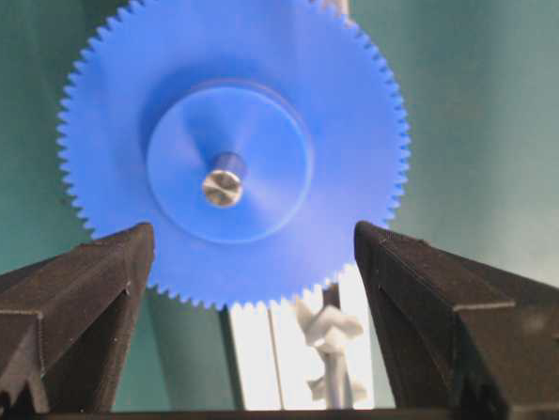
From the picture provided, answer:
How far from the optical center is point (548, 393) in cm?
8.3

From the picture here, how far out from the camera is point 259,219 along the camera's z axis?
0.659 feet

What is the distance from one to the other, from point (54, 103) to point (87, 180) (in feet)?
0.185

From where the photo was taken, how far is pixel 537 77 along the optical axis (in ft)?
0.788

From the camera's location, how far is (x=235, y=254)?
8.45 inches

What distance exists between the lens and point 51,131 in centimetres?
24.8

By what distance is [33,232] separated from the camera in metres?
0.266

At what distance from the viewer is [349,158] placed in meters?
0.201

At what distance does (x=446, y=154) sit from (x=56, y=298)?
0.189 metres

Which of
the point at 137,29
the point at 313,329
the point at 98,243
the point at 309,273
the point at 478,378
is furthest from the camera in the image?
the point at 313,329

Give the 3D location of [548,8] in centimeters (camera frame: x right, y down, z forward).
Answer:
(10.4, -7.8, 23.0)

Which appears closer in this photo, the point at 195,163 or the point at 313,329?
the point at 195,163

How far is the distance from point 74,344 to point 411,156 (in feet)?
0.547

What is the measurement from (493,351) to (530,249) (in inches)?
7.78

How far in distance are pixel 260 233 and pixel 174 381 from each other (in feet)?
0.438

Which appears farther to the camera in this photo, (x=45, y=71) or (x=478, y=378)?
(x=45, y=71)

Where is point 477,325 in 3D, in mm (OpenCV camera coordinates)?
(31, 18, 94)

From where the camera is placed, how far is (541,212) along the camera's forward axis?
0.864 ft

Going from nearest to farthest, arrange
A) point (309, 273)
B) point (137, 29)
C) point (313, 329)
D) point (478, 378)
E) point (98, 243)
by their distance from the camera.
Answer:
point (478, 378), point (98, 243), point (137, 29), point (309, 273), point (313, 329)

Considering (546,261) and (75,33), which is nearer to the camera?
(75,33)

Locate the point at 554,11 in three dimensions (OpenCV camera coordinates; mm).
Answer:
(106, -77, 231)

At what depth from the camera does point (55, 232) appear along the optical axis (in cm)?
26.6

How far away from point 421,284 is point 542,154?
0.166 meters
